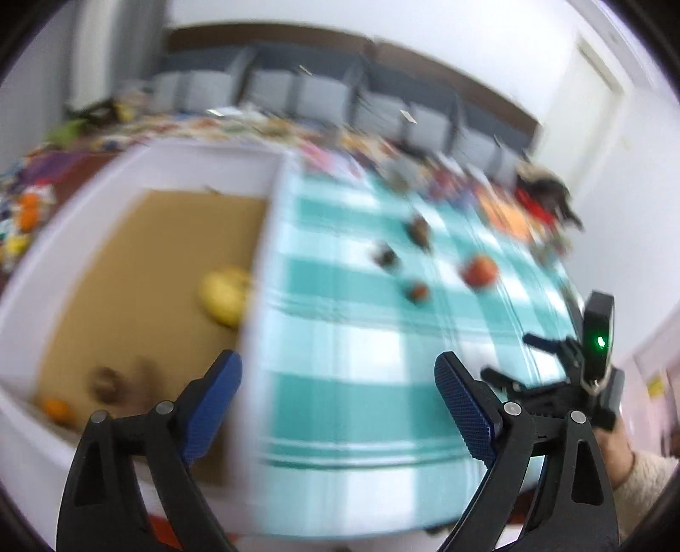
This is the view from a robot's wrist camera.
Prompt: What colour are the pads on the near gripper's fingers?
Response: Blue

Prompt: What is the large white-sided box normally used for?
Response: It is normally used for holding or storing things.

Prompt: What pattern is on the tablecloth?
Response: It has a checked pattern of green and white.

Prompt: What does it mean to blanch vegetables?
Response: Boil briefly, then cool in iced water

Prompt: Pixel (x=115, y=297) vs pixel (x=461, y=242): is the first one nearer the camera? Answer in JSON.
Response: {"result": true}

